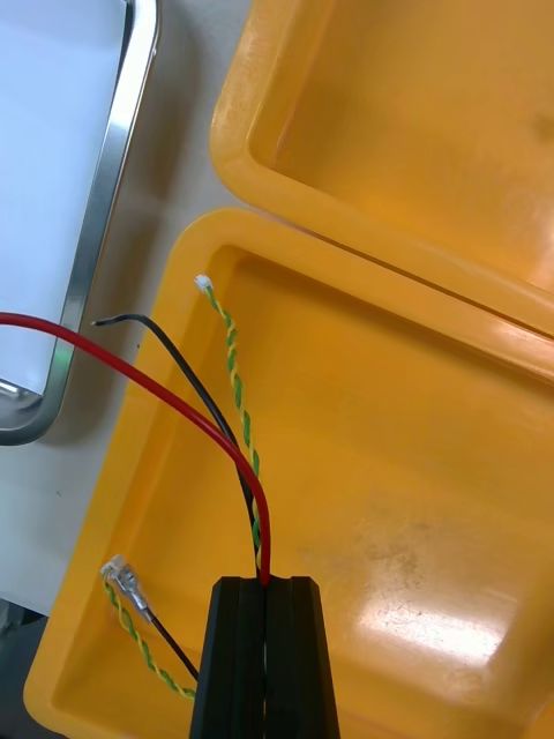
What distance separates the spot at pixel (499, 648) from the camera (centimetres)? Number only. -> 30.1
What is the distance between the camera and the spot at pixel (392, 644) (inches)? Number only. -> 12.0
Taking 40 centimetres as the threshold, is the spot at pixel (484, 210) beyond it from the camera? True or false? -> false
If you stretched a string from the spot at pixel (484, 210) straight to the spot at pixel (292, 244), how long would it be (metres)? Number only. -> 0.118
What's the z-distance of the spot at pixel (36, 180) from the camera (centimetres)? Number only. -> 24.4
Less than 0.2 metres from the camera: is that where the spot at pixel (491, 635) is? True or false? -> false
